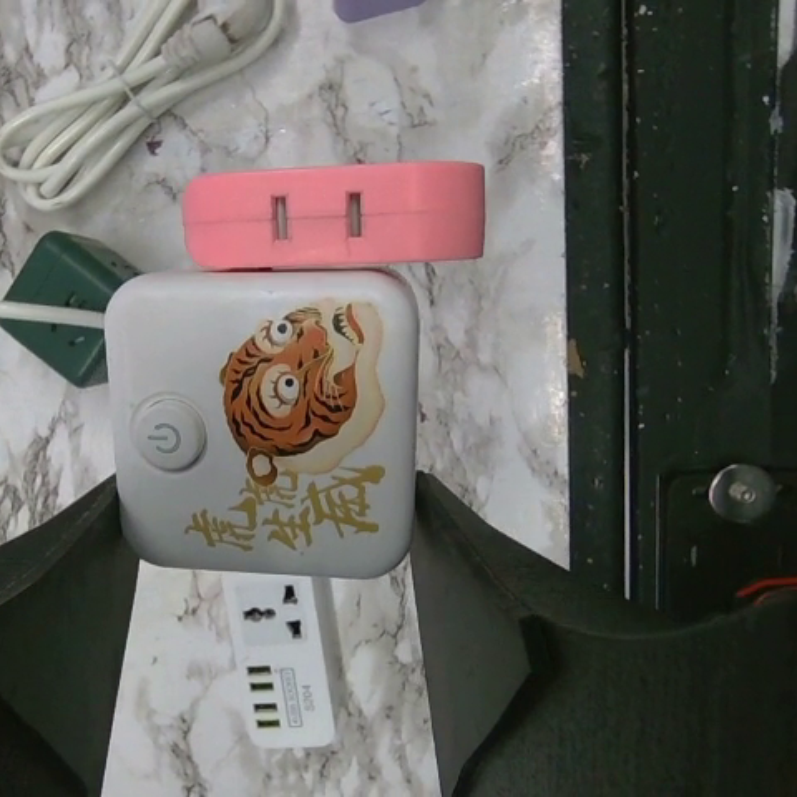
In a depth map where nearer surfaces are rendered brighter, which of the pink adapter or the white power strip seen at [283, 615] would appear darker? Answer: the white power strip
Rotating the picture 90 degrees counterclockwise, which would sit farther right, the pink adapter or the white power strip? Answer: the white power strip
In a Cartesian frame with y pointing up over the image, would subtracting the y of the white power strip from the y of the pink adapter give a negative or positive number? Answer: positive
